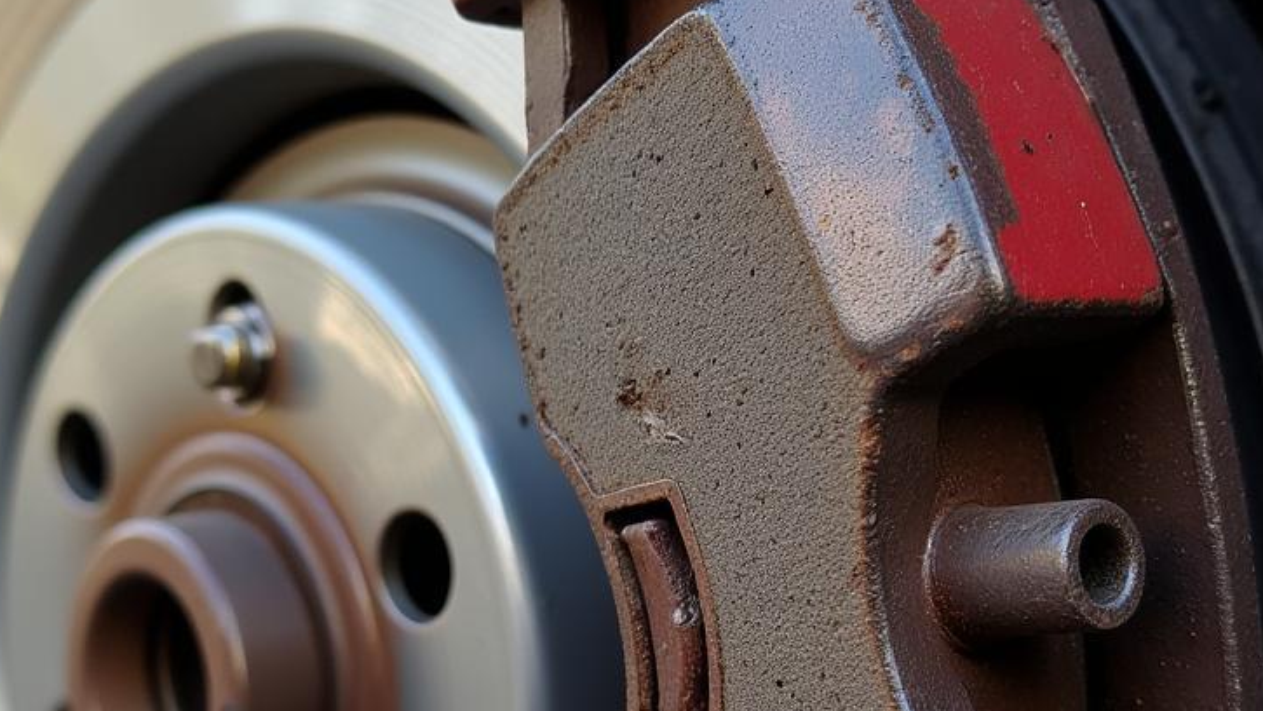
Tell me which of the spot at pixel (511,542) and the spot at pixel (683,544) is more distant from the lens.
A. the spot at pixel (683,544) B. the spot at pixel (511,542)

B.

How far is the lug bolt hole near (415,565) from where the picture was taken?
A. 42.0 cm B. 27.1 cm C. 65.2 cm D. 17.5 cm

A.

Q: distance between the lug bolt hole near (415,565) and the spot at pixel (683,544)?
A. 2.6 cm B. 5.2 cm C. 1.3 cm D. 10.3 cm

D.

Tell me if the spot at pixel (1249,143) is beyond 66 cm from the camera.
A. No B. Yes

A.

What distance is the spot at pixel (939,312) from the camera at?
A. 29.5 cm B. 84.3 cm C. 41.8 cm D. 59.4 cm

A.

